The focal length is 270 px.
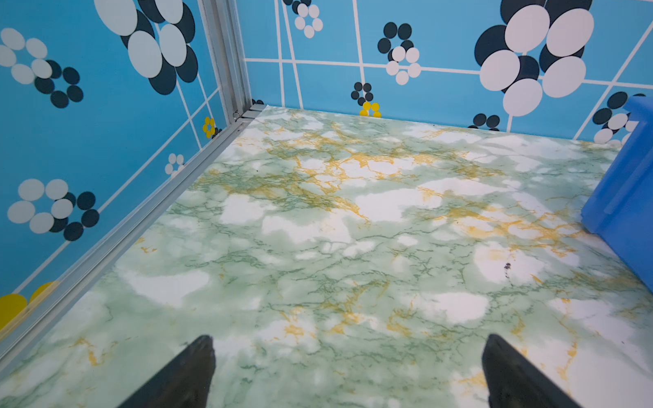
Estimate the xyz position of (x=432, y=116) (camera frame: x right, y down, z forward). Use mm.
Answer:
(180, -138, 445)

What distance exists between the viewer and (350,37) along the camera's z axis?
0.405 meters

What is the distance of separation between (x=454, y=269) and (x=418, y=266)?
2.9cm

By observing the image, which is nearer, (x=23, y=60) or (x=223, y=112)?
(x=23, y=60)

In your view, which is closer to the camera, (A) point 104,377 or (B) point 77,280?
(A) point 104,377

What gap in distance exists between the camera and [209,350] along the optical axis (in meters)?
0.101

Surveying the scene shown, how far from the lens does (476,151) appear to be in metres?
0.349

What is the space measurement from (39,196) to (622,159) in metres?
0.491

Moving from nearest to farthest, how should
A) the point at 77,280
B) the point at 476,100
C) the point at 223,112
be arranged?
the point at 77,280
the point at 476,100
the point at 223,112

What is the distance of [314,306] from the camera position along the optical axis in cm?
20.4

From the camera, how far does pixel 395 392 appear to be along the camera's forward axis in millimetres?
165

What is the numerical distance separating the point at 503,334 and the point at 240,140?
1.131ft

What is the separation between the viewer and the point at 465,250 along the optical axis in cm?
23.6

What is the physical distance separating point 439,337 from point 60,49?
1.219 ft

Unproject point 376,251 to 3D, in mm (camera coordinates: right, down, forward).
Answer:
(45, 37, 237)

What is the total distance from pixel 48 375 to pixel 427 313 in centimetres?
23.8

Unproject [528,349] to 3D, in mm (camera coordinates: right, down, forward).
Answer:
(135, 90, 177)

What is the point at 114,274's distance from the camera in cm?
22.8

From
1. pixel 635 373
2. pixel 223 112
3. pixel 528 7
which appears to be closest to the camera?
pixel 635 373

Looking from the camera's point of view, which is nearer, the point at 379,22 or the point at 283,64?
the point at 379,22

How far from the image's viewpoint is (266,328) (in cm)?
19.4

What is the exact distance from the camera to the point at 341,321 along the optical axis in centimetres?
19.6

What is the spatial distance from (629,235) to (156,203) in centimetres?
46.2
